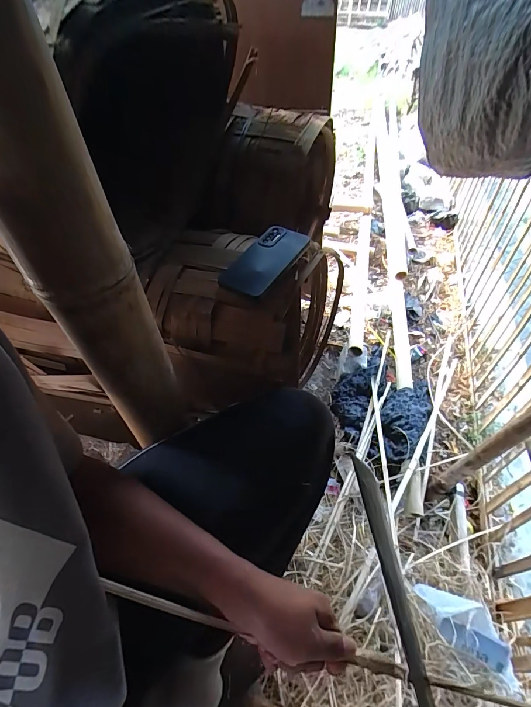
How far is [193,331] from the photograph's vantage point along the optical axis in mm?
512

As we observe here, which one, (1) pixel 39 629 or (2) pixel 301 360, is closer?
(1) pixel 39 629

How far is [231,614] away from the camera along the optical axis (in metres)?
0.32

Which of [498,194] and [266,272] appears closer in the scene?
[266,272]

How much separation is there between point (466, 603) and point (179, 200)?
1.26 meters

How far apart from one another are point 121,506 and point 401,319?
176.8 cm

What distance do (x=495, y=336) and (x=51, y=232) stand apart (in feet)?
5.70

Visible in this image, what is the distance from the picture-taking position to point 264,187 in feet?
2.75

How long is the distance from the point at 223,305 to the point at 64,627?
38.9 cm

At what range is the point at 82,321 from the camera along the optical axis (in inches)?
11.63

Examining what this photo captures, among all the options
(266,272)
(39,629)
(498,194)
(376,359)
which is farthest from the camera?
(498,194)

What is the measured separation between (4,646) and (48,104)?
0.37 meters

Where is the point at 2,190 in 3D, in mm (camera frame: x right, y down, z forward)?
(-163, -101, 211)

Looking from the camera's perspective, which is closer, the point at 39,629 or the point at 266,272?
the point at 39,629

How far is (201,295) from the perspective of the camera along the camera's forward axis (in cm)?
50.5

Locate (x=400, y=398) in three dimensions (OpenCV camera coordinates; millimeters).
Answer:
(534, 179, 1343)

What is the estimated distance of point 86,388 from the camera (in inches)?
22.42

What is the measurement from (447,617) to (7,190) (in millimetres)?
1182

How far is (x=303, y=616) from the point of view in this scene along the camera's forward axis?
31.5 cm

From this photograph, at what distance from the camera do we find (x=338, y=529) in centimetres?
110.4

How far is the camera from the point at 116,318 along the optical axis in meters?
0.30

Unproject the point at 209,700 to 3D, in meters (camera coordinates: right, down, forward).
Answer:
(-0.077, 0.475, 0.466)

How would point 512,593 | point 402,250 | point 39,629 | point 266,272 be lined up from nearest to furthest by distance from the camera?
point 39,629 < point 266,272 < point 512,593 < point 402,250
